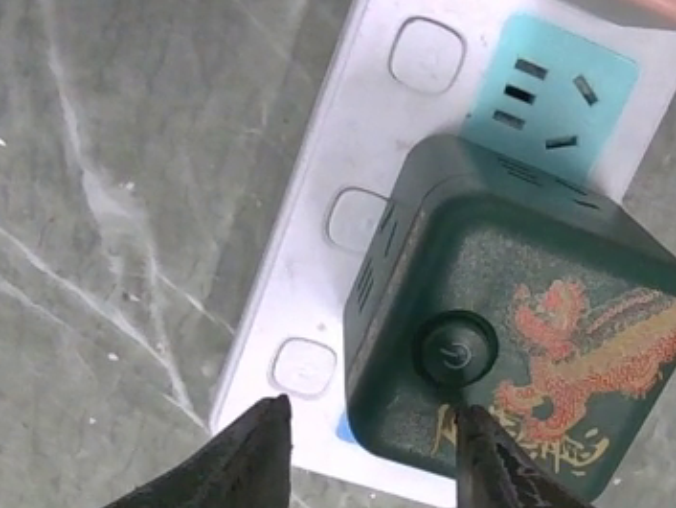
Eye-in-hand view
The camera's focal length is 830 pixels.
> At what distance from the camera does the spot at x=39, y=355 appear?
0.249 meters
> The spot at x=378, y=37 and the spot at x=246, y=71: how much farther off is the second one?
0.033 meters
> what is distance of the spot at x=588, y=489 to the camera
0.161 meters
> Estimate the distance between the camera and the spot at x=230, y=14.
0.219 meters
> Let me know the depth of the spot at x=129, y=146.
0.230 meters
